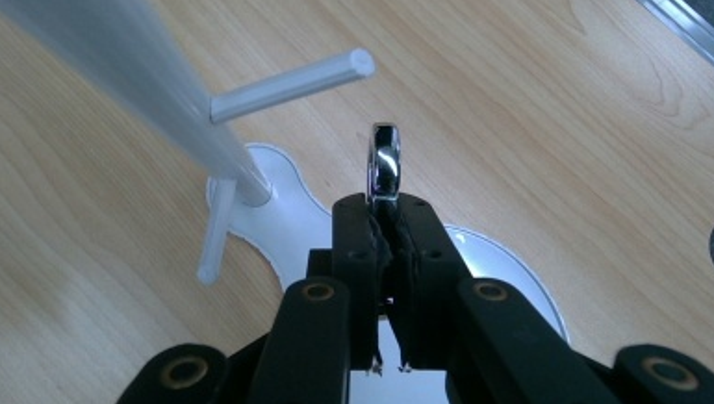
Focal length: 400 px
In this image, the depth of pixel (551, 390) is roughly 2.0 inches.
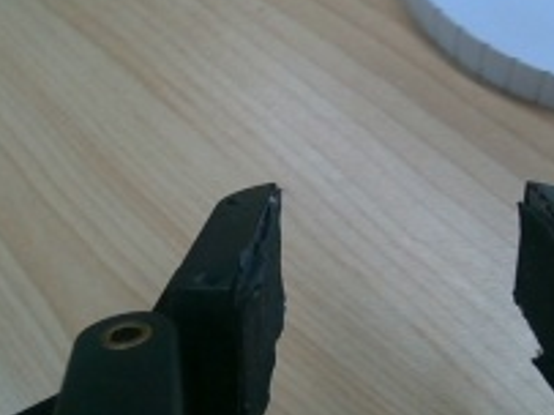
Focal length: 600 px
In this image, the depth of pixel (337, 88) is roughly 7.6 inches.
